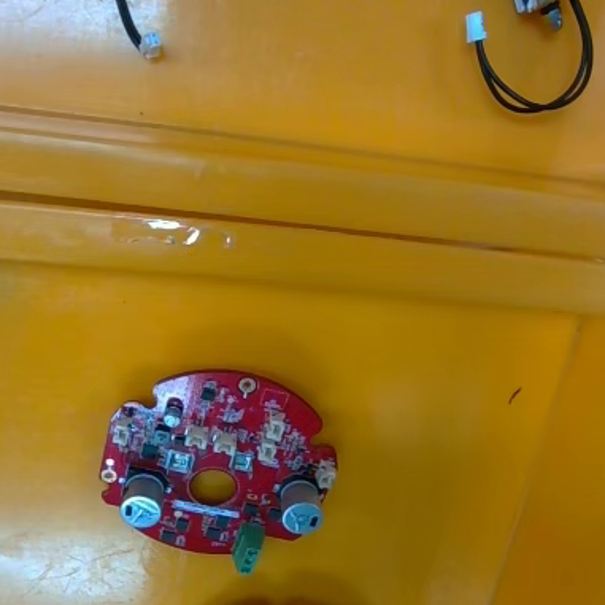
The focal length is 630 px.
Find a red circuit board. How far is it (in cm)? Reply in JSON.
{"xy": [237, 424], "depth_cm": 23.9}
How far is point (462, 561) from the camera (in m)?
0.286
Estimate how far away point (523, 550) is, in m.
0.275
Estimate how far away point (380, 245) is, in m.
0.166
